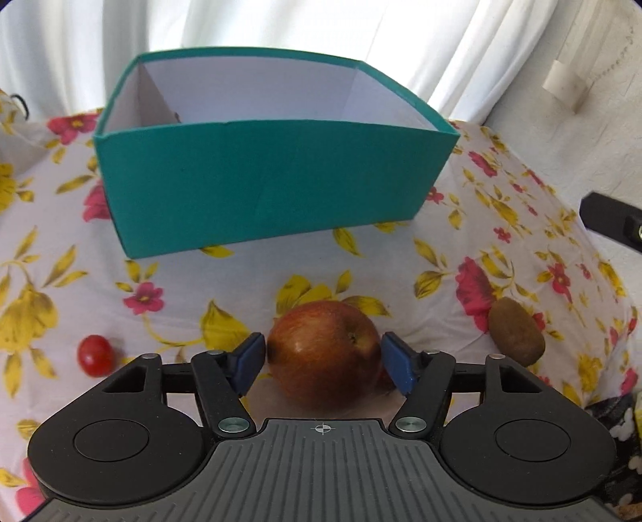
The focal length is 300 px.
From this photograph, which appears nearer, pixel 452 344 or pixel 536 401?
pixel 536 401

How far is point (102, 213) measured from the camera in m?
0.216

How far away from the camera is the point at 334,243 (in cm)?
26.2

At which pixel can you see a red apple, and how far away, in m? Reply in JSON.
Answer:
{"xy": [323, 353], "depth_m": 0.143}

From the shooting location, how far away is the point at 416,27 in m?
0.382

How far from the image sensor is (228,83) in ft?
0.980

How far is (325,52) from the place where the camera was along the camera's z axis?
1.313ft

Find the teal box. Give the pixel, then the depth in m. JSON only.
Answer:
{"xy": [265, 189], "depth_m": 0.200}

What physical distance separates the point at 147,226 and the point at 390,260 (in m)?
0.202

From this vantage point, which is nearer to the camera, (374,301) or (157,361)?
(157,361)

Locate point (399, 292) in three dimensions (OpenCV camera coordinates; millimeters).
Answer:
(65, 23, 246)

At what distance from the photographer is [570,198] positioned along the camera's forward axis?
495mm

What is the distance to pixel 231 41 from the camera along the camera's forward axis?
12.84 inches

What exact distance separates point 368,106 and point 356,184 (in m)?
0.181

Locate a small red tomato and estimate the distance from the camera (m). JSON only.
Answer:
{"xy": [95, 354], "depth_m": 0.136}

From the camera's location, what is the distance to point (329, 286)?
0.232 metres

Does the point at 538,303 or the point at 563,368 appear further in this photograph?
the point at 538,303

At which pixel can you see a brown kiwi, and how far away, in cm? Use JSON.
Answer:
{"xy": [517, 331], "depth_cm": 21.5}

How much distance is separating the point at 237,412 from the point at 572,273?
1.709 feet

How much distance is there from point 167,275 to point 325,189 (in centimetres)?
13.6

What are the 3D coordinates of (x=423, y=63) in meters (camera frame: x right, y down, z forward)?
(0.193, -0.382, 0.453)
